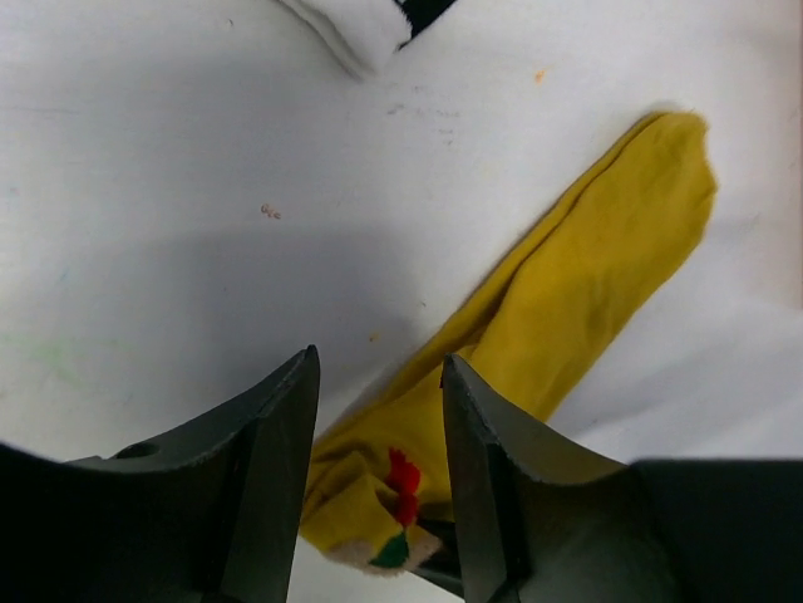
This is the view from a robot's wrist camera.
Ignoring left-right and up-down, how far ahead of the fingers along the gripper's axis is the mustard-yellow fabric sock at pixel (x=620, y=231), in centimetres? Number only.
7.9

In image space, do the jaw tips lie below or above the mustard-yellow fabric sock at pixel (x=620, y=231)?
below

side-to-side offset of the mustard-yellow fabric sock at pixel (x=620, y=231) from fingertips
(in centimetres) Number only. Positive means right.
10.0

